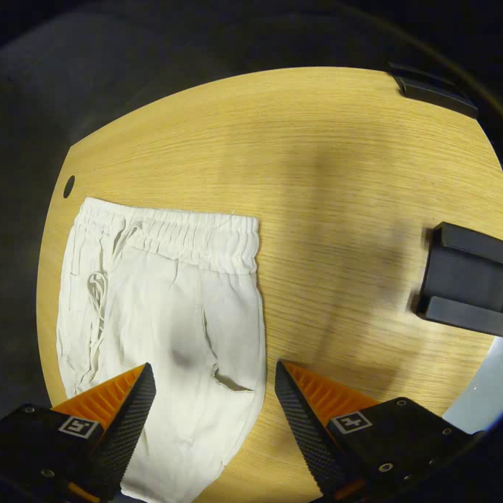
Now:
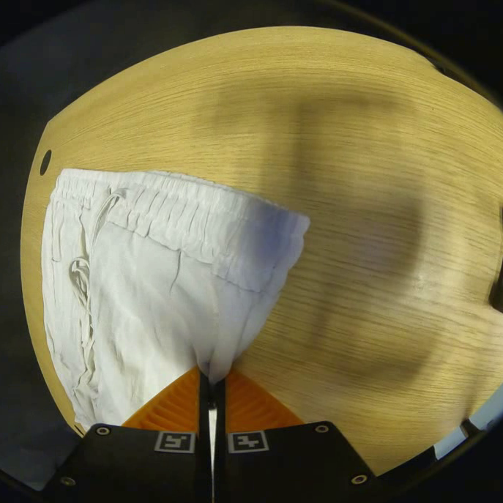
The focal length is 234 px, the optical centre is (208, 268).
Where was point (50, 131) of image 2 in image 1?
[74, 157]
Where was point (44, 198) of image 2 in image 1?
[67, 219]
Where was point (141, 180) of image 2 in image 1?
[152, 215]
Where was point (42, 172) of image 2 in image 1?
[65, 195]
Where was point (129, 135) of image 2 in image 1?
[144, 177]
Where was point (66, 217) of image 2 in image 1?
[88, 239]
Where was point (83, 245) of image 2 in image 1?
[100, 262]
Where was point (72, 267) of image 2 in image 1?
[90, 279]
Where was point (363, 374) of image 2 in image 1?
[302, 367]
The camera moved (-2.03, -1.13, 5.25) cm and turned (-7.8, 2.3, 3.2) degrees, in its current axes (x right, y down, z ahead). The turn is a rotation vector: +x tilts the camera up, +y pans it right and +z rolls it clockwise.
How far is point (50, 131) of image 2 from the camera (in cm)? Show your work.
In image 1: (74, 157)
Lens distortion: too large to triangulate
Estimated depth ≈ 33.3 cm
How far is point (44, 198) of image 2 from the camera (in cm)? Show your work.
In image 1: (67, 219)
Lens distortion: too large to triangulate
Estimated depth ≈ 30.9 cm
